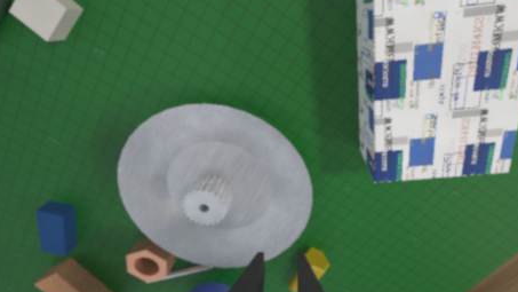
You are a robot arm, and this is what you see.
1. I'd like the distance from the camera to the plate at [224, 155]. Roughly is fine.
24 cm
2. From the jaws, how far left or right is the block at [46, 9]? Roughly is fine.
left 16 cm
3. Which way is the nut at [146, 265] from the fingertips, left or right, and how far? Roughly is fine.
left 15 cm
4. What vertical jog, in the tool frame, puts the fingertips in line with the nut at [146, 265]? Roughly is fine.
down 11 cm
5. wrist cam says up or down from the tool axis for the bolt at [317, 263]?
down
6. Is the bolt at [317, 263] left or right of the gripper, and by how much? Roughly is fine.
right 3 cm
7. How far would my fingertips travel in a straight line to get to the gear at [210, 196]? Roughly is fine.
10 cm
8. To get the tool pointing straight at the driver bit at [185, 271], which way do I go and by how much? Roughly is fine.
left 11 cm / down 13 cm
